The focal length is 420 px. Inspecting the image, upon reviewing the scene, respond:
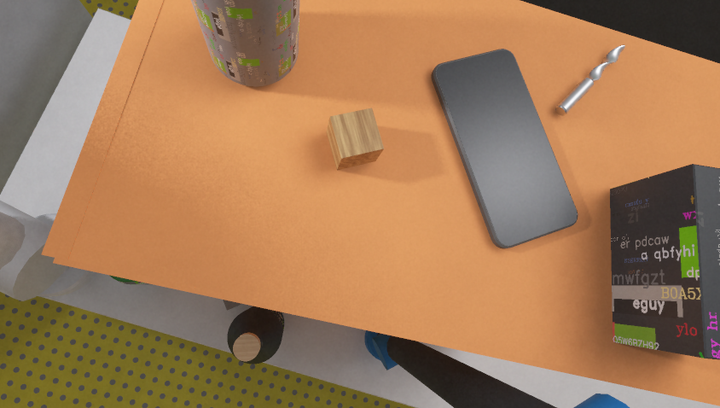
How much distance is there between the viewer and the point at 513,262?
0.315 m

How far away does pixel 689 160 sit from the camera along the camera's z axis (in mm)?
357

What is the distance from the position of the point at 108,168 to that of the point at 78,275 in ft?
1.790

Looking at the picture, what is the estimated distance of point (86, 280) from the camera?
0.727 metres

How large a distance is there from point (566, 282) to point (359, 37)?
247 mm

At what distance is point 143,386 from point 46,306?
1.356 ft

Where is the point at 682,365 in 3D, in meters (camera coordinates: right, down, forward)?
(0.247, 0.123, 0.321)

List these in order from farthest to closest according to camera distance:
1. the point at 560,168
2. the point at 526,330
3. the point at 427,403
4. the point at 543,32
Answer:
the point at 427,403 → the point at 543,32 → the point at 560,168 → the point at 526,330

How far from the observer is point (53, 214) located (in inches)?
28.46

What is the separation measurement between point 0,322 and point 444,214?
1.641m

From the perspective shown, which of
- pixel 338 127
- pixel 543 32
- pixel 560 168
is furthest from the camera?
pixel 543 32

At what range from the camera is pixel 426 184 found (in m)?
0.316

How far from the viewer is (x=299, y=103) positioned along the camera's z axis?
0.312 metres

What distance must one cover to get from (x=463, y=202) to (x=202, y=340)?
2.028 feet

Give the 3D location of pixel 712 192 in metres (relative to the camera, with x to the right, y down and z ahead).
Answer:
(0.224, -0.007, 0.266)

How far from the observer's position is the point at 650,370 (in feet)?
1.037

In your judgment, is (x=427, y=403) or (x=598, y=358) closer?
(x=598, y=358)

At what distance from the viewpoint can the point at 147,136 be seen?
290mm

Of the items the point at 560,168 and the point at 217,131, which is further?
the point at 560,168

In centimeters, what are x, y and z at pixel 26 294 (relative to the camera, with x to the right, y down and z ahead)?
(-47.6, 12.8, 59.9)

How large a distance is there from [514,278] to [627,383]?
0.372 feet

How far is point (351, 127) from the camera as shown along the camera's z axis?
28.3 centimetres

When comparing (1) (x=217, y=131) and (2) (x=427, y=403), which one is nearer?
(1) (x=217, y=131)
